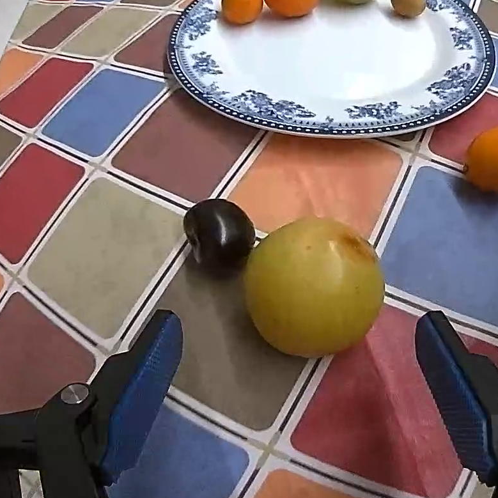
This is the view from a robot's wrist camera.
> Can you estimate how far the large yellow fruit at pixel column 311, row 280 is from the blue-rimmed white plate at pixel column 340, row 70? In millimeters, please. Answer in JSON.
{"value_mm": 156}
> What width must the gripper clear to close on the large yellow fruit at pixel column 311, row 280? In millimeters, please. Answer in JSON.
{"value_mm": 45}
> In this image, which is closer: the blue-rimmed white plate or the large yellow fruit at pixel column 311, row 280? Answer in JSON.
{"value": "large yellow fruit"}
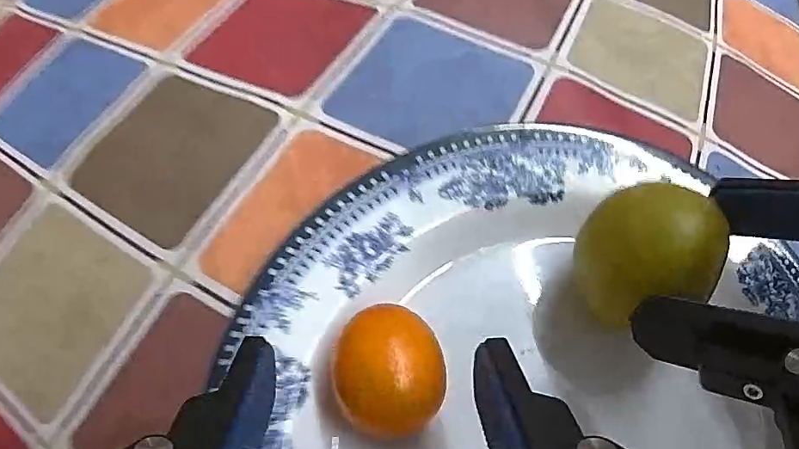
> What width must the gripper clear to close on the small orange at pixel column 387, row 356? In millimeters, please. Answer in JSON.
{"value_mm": 28}
